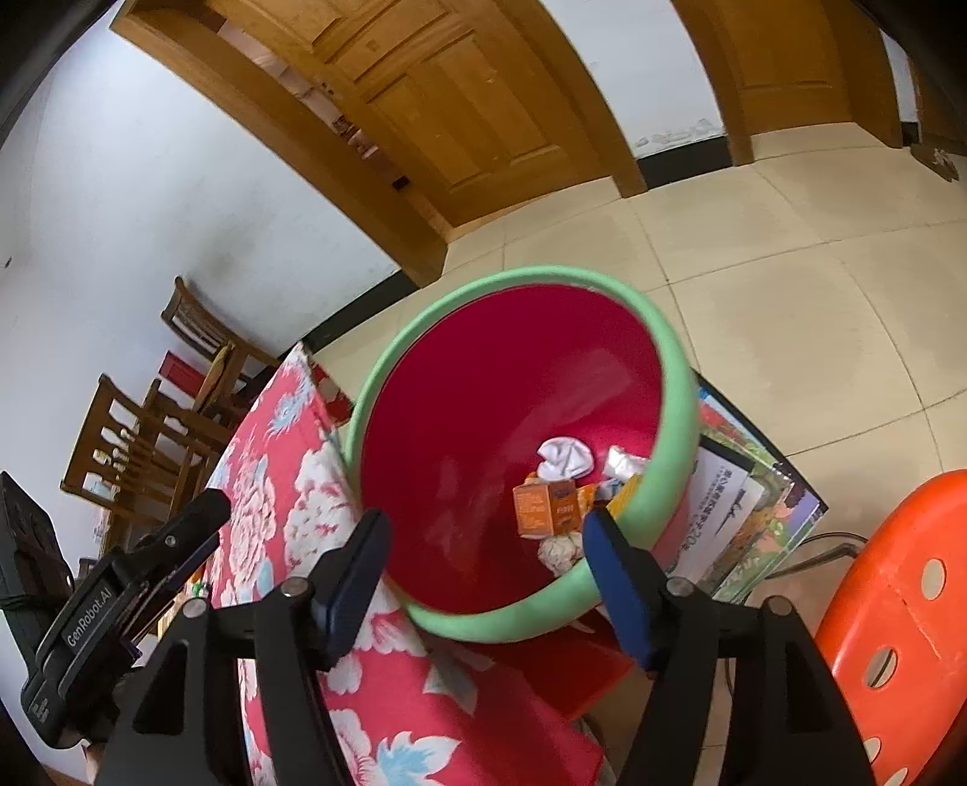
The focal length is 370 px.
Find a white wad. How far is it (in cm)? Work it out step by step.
Location: (565, 457)
Edge pixels: (542, 460), (594, 456)
Span in the image = √((594 - 542)² + (460 - 456)²) = 52 px
Real span ≈ 6.1 cm
Distance = focal length · real span / span in the image = 370 · 6.1 / 52 = 43.4 cm
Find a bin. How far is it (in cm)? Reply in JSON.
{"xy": [677, 387], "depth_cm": 14.2}
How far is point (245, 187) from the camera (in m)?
0.991
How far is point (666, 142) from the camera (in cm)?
83.0
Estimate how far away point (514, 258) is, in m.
1.219
